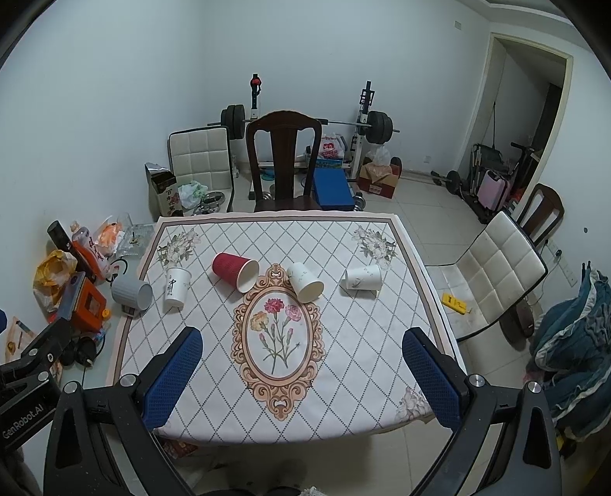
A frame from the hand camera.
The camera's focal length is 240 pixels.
Find a dark wooden chair and give the pixel. Format: JSON
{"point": [283, 160]}

Give the pixel coordinates of a patterned tablecloth. Format: JSON
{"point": [343, 346]}

Locate a white padded chair with one point. Format: JSON
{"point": [494, 276]}

